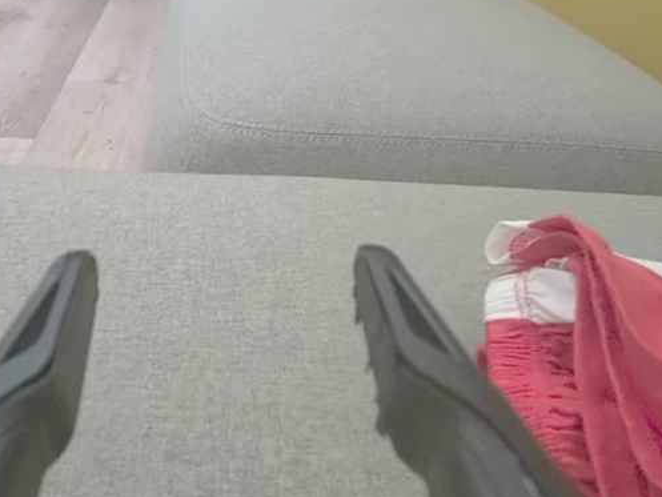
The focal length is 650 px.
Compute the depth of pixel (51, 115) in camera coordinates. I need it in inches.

Around 49.4 inches.

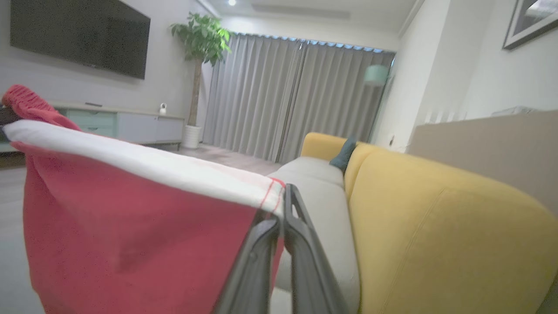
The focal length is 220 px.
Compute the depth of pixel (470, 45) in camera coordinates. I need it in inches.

Around 55.8 inches.

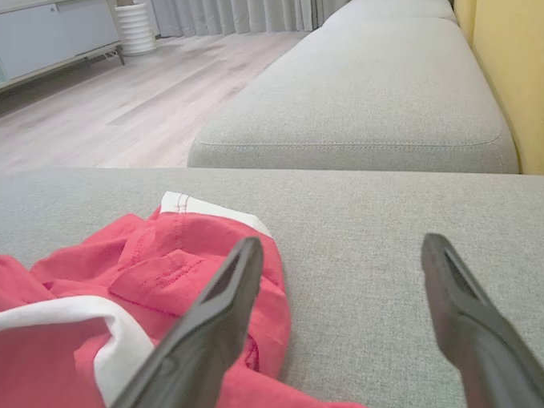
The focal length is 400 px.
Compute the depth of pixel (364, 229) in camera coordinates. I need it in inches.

Around 13.2 inches.

